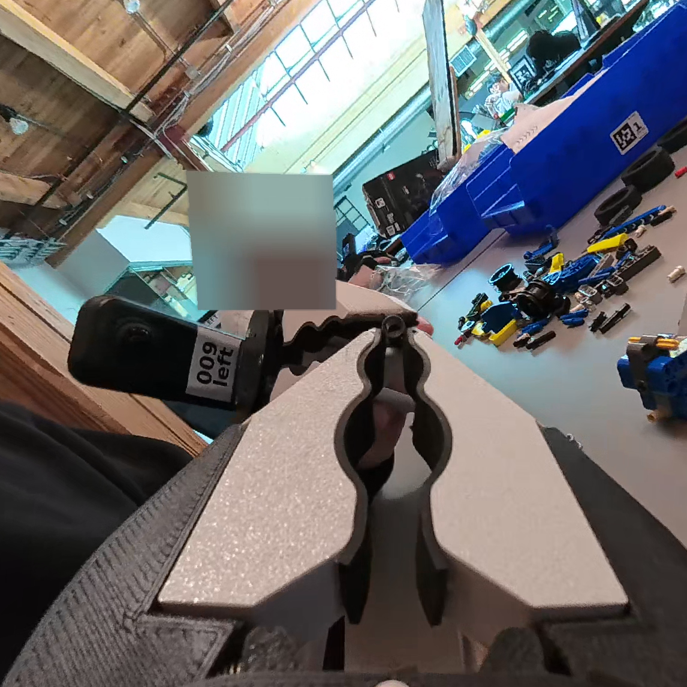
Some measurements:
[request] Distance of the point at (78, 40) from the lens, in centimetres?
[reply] 404.6
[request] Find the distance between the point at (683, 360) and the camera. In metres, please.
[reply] 0.186
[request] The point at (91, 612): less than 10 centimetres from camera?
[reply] Yes
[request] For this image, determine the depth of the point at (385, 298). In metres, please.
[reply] 0.174
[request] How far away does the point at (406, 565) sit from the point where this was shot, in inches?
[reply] 10.5
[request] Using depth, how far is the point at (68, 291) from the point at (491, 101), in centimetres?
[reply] 441.8
